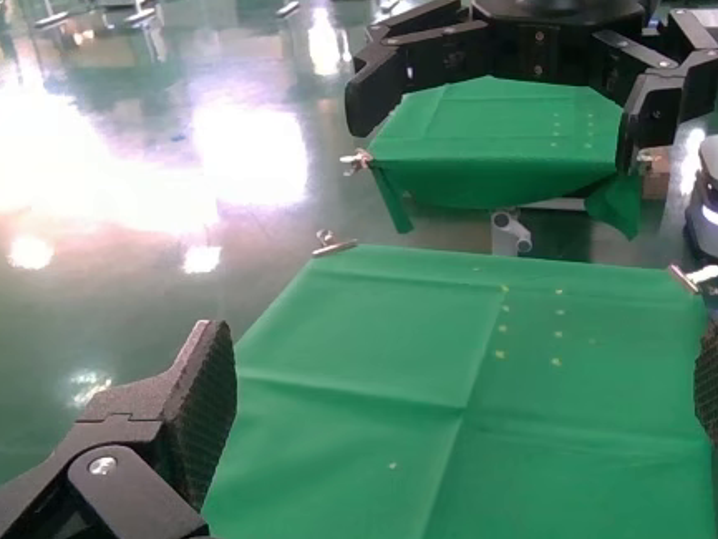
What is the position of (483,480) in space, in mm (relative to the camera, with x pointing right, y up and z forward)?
(141, -239, 798)

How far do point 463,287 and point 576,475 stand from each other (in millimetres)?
414

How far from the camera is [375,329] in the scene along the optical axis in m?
1.059

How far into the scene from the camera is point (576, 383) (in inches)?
36.86

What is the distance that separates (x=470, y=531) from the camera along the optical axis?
739 mm

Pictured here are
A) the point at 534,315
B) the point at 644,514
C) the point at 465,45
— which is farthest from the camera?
the point at 534,315

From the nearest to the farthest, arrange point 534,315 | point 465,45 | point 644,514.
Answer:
point 465,45, point 644,514, point 534,315

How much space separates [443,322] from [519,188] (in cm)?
56.2

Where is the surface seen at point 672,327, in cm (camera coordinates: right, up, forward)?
(46.8, -8.7, 103.9)

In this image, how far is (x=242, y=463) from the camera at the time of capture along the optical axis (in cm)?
83.4

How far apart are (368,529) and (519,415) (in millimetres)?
256

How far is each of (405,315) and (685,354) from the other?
0.409 m

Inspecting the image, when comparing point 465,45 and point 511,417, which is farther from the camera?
point 511,417

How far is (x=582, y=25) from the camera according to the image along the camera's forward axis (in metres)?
0.296

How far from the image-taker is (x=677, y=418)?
0.872 m

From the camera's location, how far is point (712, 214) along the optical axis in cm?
193.9

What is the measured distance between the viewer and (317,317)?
1.083m

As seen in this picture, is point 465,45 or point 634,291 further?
point 634,291

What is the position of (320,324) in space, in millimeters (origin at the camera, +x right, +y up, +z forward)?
(-54, -82, 1072)

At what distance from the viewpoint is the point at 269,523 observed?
0.758 m

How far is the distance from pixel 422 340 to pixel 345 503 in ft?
1.028

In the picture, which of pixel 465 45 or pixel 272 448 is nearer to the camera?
pixel 465 45

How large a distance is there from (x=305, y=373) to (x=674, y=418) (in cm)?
48.0
